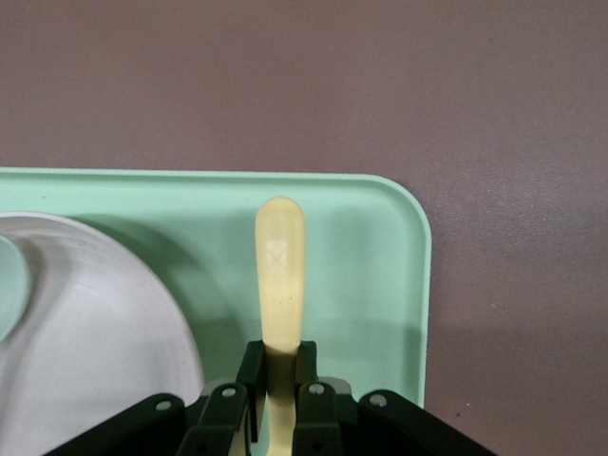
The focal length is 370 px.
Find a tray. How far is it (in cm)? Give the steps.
Position in the image: (186, 222)
Edge pixels: (207, 379), (217, 172)
Apparent span = sqrt((217 - 207)^2 + (379 - 172)^2) = 207 px
True span: about 11.8 cm
Distance = focal length * true span / apparent span = 370 * 11.8 / 207 = 21.1 cm
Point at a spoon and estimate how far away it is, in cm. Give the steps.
Position in the image: (279, 220)
Edge pixels: (261, 326), (300, 326)
Apparent span = 300 - 261 = 39 px
True span: about 1.5 cm
Distance = focal length * true span / apparent span = 370 * 1.5 / 39 = 14.2 cm
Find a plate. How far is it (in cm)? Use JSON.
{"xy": [102, 341], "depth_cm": 21.3}
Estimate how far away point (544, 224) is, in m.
0.19
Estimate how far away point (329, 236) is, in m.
0.20
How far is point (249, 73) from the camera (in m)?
0.21
